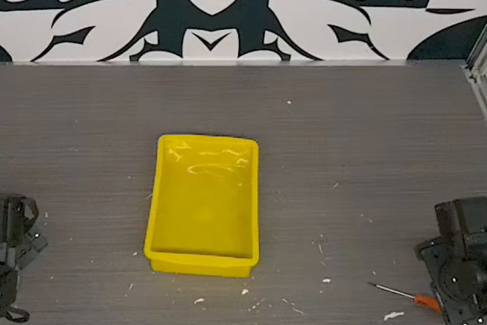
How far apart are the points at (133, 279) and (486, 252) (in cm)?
53.9
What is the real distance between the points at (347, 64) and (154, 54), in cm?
43.3
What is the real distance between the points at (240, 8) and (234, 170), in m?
0.351
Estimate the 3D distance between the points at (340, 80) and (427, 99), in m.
0.187
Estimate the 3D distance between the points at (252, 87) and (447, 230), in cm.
62.5
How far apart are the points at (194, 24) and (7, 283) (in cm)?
70.5
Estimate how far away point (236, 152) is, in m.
1.062
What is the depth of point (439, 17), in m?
1.200
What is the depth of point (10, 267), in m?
0.667
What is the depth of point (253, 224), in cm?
90.9
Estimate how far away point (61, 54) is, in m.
1.270
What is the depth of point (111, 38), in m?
1.230
